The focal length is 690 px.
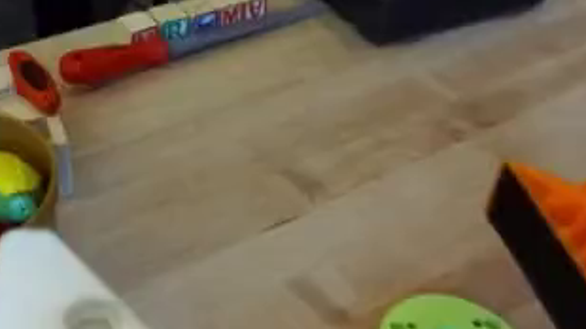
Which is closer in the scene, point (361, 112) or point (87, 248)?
point (87, 248)

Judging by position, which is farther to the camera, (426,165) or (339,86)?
(339,86)

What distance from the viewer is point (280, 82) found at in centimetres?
64.2

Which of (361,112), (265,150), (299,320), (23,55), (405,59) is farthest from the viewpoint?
(405,59)

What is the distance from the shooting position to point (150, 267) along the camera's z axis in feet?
1.514

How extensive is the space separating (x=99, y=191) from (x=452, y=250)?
260 millimetres

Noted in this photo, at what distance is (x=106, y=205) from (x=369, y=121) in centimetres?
24.2

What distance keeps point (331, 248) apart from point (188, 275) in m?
0.104

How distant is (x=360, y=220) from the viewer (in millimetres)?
523

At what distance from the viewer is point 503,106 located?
653 millimetres

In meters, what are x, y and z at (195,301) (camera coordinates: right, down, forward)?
(-0.063, 0.089, 0.446)

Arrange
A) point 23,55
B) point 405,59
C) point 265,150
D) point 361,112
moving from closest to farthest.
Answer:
point 23,55 → point 265,150 → point 361,112 → point 405,59

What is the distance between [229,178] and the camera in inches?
21.17

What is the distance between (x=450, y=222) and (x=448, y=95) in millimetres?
163

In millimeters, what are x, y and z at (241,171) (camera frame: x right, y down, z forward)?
(-41, 5, 545)

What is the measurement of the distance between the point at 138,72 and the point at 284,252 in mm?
246

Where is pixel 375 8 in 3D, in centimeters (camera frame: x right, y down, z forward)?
(7.7, -15.0, 68.2)

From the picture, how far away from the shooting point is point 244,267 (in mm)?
473

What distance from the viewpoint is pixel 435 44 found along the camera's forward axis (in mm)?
723

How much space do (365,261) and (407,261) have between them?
0.029 m

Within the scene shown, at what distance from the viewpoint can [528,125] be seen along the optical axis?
63.5 cm

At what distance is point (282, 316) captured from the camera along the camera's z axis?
0.449m

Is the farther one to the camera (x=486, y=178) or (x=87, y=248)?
(x=486, y=178)
